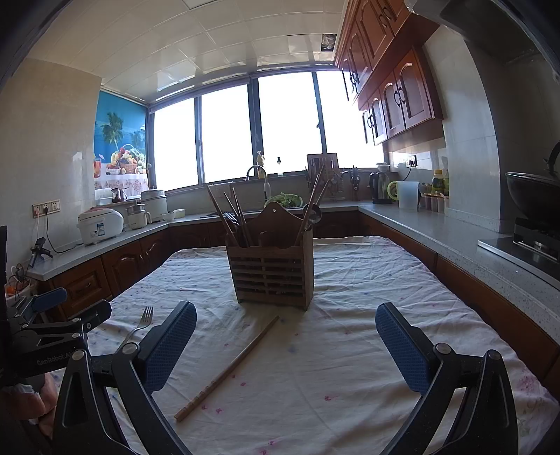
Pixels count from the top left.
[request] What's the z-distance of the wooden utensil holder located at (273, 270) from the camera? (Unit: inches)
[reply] about 14.5 in
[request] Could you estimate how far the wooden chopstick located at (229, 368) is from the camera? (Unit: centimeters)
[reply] about 23.7 cm
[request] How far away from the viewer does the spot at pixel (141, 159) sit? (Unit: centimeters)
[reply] about 197.8 cm
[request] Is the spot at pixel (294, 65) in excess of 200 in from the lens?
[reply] no
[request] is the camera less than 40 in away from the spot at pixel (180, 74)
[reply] no
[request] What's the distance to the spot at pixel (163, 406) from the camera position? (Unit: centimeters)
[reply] about 16.2 cm
